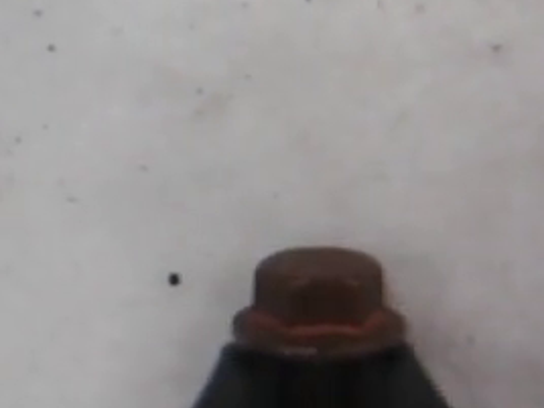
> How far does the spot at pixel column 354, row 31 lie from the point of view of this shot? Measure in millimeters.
123
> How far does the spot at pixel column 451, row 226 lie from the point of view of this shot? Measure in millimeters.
125
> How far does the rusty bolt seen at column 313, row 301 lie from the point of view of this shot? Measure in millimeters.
111
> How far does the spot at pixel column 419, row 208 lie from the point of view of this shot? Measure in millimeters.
125
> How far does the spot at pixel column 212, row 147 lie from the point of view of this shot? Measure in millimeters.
126
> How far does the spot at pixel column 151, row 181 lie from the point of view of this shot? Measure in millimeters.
127
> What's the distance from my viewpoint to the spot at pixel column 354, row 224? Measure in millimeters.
126
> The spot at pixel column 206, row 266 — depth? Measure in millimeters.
128
